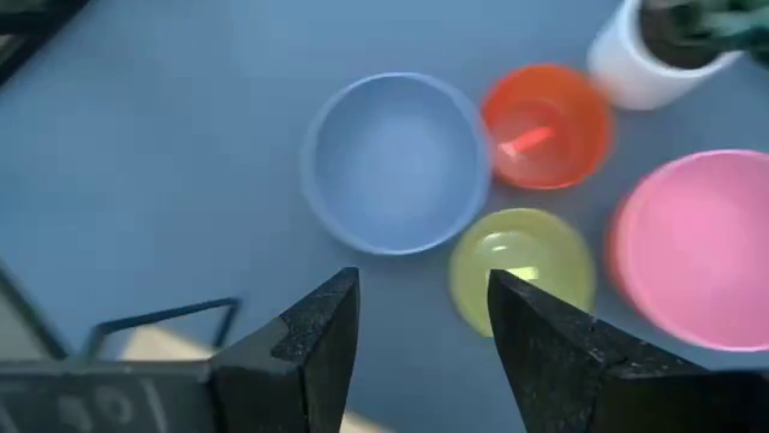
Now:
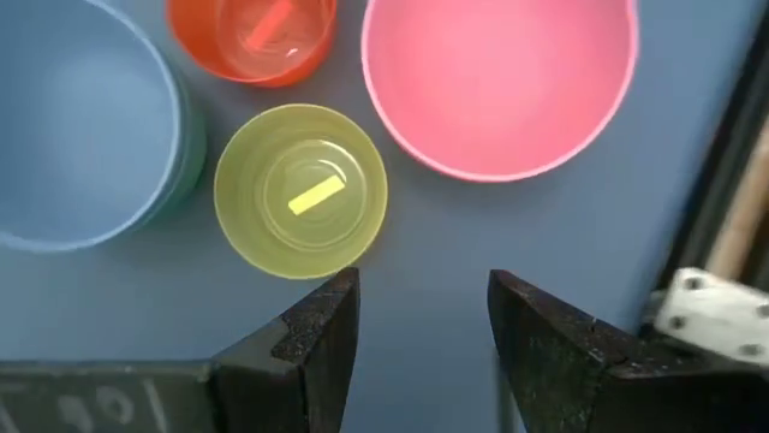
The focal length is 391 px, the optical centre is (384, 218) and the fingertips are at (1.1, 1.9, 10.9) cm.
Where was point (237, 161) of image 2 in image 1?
[477, 232]
